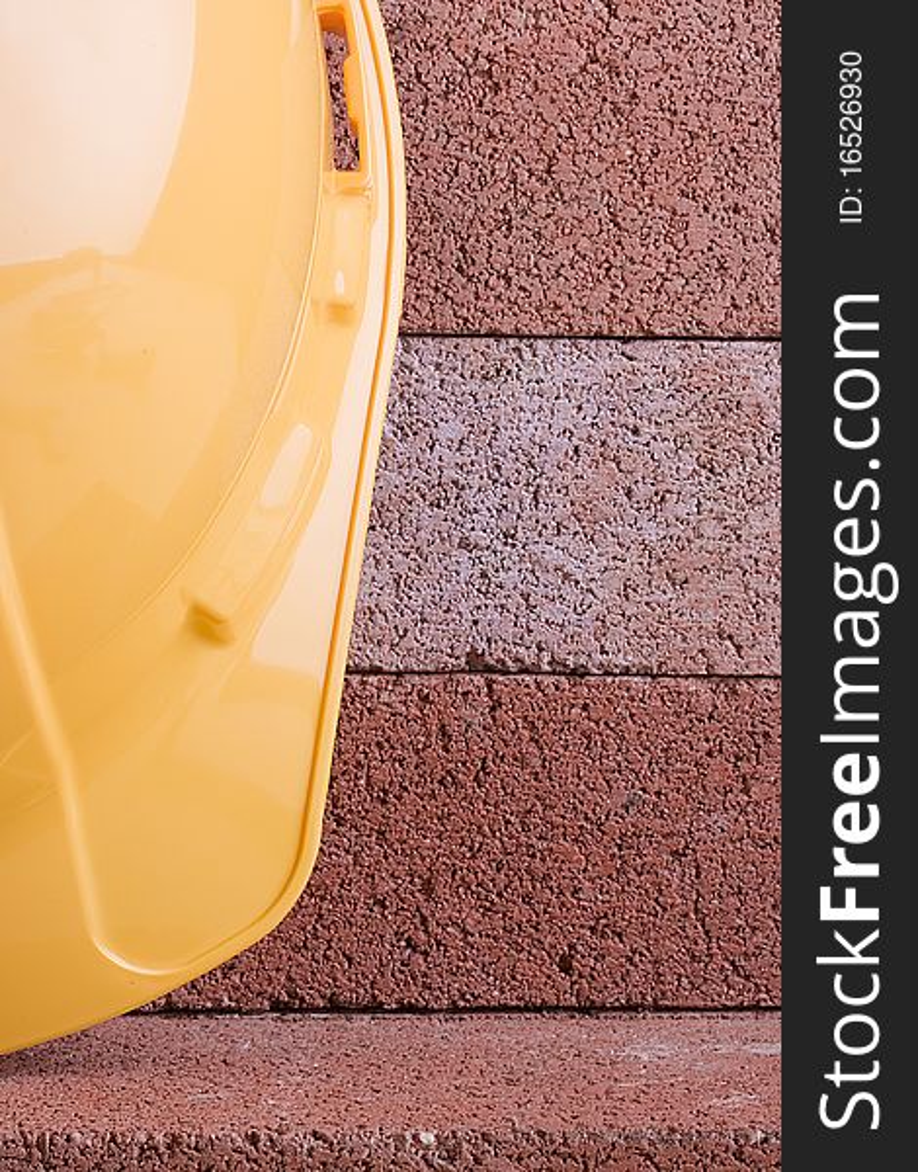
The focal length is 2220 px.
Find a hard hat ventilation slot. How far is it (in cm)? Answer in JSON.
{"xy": [340, 100], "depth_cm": 40.2}
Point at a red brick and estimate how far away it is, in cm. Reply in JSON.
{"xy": [538, 852], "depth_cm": 39.3}
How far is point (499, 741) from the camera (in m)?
0.395
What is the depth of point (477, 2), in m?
0.406
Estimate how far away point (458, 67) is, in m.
0.405
